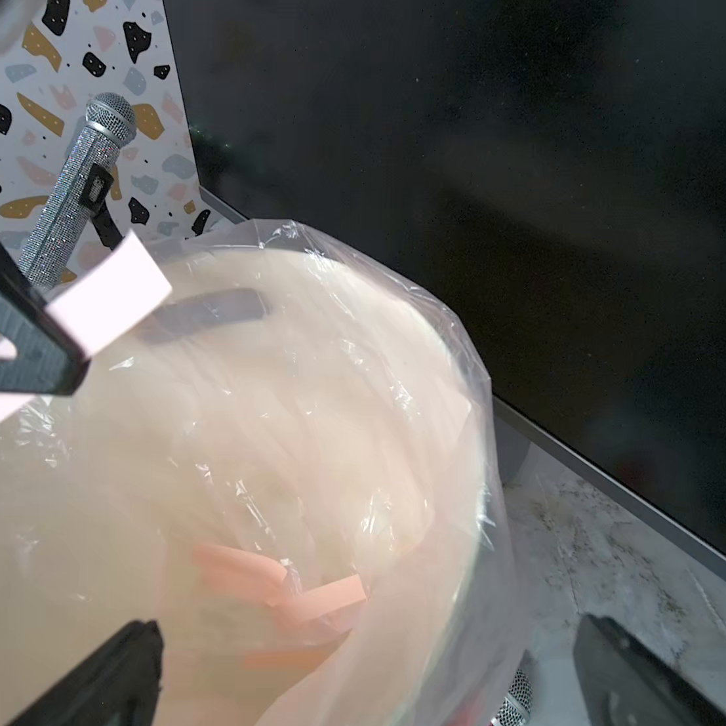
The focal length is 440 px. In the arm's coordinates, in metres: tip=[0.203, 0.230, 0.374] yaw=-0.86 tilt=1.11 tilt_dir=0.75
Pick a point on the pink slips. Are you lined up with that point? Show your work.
Pink slips: pixel (319, 597)
Spot straight below the gripper: (389, 677)
Offset right in the picture ≈ -0.066 m
Offset up in the picture ≈ 0.073 m
Picture right, in the arm's axes = (cos(yaw), sin(yaw)) = (cos(-0.86), sin(-0.86)) = (0.652, -0.758)
Picture up, in the arm's axes = (-sin(yaw), cos(yaw)) = (0.758, 0.652)
Move = offset right × picture right + offset up × picture up = -0.066 × (0.652, -0.758) + 0.073 × (0.758, 0.652) = (0.012, 0.098) m
New position = tip + move = (0.203, 0.230) + (0.012, 0.098) = (0.215, 0.328) m
Length of the move = √(0.012² + 0.098²) = 0.099 m
Lined up (within 0.02 m)? 0.099 ≥ 0.02, so no
